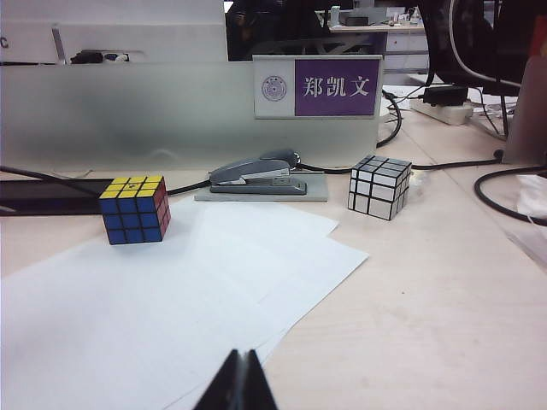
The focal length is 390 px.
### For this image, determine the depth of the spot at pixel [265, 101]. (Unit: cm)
57.5

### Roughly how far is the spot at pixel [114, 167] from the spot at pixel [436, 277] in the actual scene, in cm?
51.2

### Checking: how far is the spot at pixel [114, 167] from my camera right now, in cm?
63.9

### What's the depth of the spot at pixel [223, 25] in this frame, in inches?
25.6

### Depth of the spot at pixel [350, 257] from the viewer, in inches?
16.0

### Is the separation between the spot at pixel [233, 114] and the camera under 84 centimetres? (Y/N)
Y

